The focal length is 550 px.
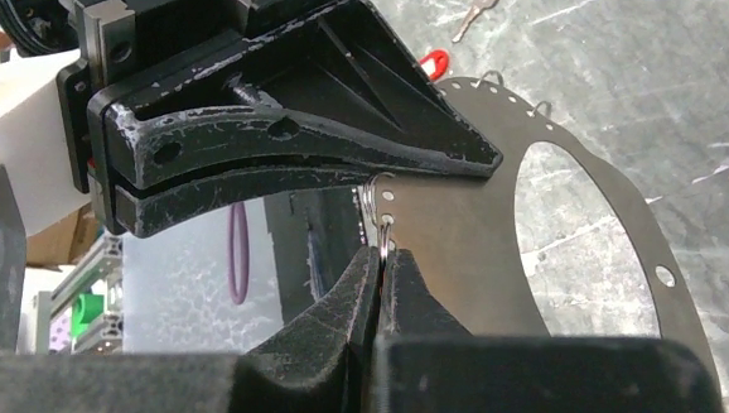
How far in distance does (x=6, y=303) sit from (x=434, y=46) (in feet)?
1.12

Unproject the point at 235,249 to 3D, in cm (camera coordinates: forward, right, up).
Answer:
(58.1, -13.2, -4.4)

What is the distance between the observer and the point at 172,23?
147mm

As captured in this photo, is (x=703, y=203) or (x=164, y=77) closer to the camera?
(x=164, y=77)

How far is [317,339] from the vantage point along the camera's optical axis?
85 millimetres

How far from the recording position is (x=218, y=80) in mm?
155

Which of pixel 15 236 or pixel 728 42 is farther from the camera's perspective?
pixel 728 42

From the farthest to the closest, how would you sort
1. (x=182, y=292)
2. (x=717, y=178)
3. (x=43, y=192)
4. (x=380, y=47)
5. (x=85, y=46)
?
1. (x=182, y=292)
2. (x=717, y=178)
3. (x=380, y=47)
4. (x=43, y=192)
5. (x=85, y=46)

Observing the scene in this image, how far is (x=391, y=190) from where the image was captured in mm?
181

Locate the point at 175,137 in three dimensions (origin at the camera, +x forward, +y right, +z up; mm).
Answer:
(142, -47, 18)

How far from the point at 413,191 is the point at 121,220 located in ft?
0.29

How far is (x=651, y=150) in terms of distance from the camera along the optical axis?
0.28 m

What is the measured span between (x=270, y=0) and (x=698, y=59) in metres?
0.23

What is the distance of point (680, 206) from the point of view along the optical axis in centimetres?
26.5

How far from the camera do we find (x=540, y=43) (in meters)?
0.34

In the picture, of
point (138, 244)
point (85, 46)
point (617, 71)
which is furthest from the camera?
point (138, 244)

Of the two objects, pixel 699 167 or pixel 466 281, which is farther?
pixel 699 167

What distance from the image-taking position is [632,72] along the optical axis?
0.962ft

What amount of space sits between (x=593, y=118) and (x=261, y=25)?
0.712 ft

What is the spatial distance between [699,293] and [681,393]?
0.27 metres

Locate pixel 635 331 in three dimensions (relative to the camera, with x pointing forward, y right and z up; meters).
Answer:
(0.273, 0.140, -0.065)

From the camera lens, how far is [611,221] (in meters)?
0.29
